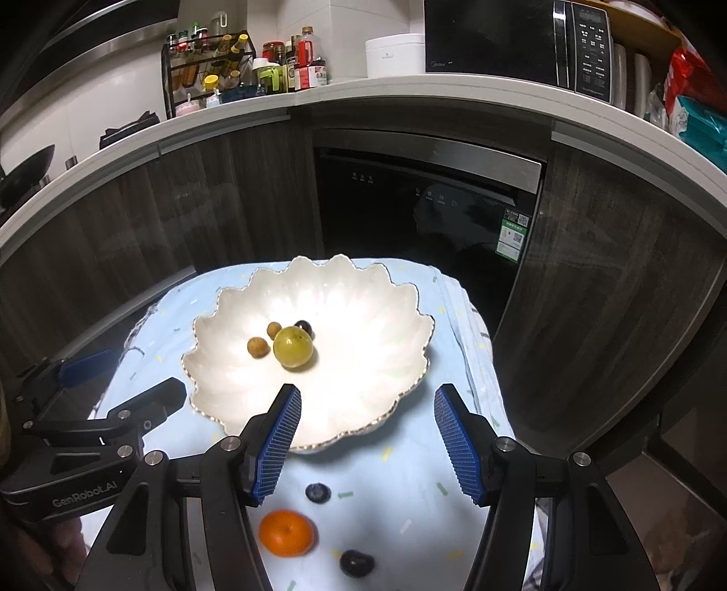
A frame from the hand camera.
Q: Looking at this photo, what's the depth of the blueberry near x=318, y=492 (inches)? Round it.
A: It's 8 in away.
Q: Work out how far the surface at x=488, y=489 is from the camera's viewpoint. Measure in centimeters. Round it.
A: Looks like 6 cm.
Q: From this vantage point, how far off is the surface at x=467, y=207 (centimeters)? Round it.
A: Its depth is about 44 cm.
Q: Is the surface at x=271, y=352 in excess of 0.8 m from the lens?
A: No
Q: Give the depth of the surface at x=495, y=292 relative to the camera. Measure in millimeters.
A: Somewhere near 480 mm.
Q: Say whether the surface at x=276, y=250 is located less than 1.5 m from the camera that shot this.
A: Yes
